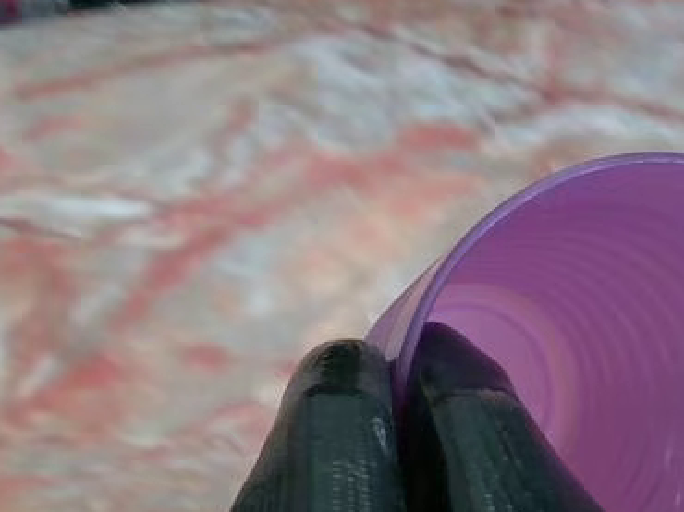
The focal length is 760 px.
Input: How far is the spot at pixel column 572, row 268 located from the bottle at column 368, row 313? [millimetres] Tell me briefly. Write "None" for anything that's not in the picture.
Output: None
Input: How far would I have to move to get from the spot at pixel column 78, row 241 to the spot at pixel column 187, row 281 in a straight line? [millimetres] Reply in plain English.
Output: Straight-line distance, the spot at pixel column 78, row 241 to the spot at pixel column 187, row 281: 84 mm.
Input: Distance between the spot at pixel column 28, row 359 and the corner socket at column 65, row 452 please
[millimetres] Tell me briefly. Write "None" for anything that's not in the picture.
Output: None
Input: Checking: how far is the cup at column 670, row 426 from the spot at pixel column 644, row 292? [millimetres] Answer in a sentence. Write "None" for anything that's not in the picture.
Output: The estimated distance from the spot at pixel column 644, row 292 to the cup at column 670, row 426 is 25 mm.
